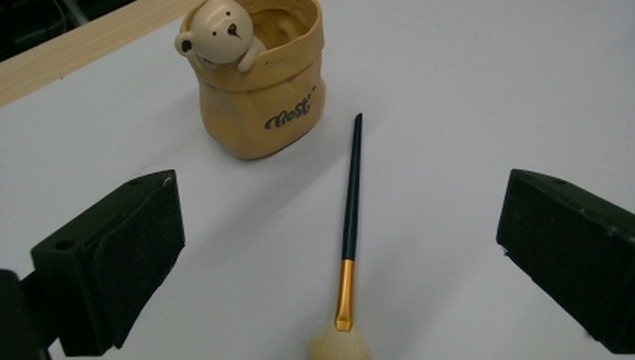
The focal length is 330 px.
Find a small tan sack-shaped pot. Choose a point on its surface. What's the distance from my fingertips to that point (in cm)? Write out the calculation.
Where the fingertips would meet: at (346, 186), depth ≈ 11.2 cm
Small tan sack-shaped pot: at (261, 89), depth ≈ 17.1 cm
Forward = object depth - fingertip depth = 17.1 - 11.2 = 5.9 cm
Right of the fingertips ≈ -4.0 cm
Down from the fingertips ≈ -5.0 cm
Total distance = √(forward² + right² + down²) = √(5.9² + (-4.0)² + (-5.0)²) = 8.7 cm
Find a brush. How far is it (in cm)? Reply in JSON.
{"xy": [337, 344], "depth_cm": 15.3}
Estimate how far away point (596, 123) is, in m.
0.228
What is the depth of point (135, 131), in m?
0.236
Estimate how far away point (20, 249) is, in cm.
18.9
